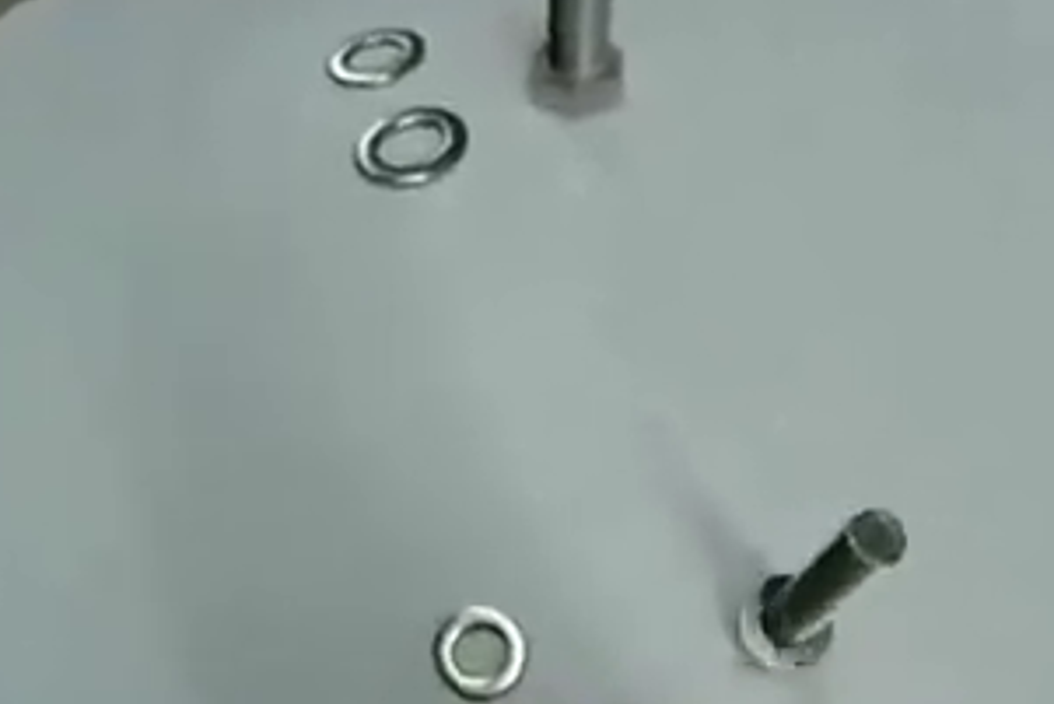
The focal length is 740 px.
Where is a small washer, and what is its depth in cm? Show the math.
Location: (481, 621)
Opposite edges: (435, 653), (527, 653)
Apparent size = 527 - 435 = 92 px
Real size ≈ 1.9 cm
Distance = focal length · real size / apparent size = 740 · 1.9 / 92 = 15.3 cm
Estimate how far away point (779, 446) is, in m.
0.17
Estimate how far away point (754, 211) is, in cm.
20.6
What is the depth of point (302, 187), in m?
0.20
